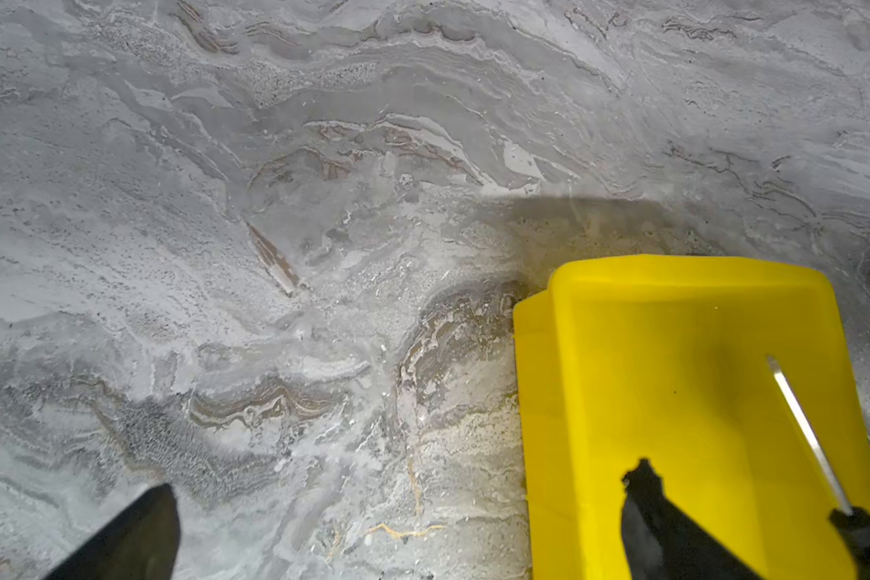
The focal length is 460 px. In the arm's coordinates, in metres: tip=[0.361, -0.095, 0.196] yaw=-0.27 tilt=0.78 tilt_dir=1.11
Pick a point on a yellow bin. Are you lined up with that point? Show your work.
Yellow bin: at (648, 336)
Where the gripper would land if lowered straight down: (349, 450)
Gap right in the picture: about 0.206 m
Gap up in the picture: about 0.066 m
Picture right, in the arm's axes = (cos(yaw), sin(yaw)) = (cos(-0.27), sin(-0.27)) = (0.964, -0.267)
Picture up, in the arm's axes = (-sin(yaw), cos(yaw)) = (0.267, 0.964)
Move = gap right * picture right + gap up * picture up = 0.206 * (0.964, -0.267) + 0.066 * (0.267, 0.964) = (0.216, 0.009) m
Target = tip + move = (0.361, -0.095) + (0.216, 0.009) = (0.577, -0.086) m
Distance to move = sqrt(0.216^2 + 0.009^2) = 0.216 m
Lined up (within 0.02 m)? 0.216 >= 0.02, so no
